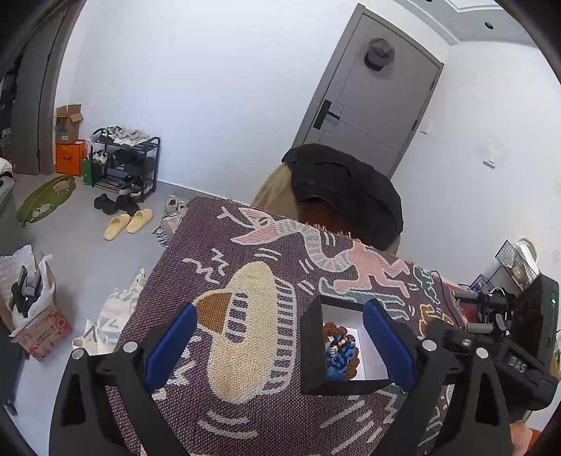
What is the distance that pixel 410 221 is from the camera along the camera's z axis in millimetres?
1334

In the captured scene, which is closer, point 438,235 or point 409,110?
point 438,235

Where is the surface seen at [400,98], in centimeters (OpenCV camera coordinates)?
(94.9, -112.5, 123.6)

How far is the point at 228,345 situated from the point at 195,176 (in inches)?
66.13

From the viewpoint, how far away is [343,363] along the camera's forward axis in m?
0.23

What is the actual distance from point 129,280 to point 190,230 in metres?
0.95

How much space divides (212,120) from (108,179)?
1089 millimetres

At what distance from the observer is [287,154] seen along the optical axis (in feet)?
2.13

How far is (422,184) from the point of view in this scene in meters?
1.27

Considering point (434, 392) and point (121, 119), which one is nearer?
point (434, 392)

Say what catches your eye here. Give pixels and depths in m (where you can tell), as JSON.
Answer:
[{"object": "bracelets", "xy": [342, 351]}, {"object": "black jacket", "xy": [344, 189], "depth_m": 0.638}]

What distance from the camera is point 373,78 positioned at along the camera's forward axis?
3.808 feet

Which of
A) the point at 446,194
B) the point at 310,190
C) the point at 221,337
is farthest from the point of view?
the point at 446,194

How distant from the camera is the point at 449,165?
3.355 ft

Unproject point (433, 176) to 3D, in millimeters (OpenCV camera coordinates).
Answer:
(1055, -440, 1168)

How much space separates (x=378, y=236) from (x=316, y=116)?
1.15 meters

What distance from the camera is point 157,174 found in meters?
1.59

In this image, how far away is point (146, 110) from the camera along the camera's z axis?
4.049ft
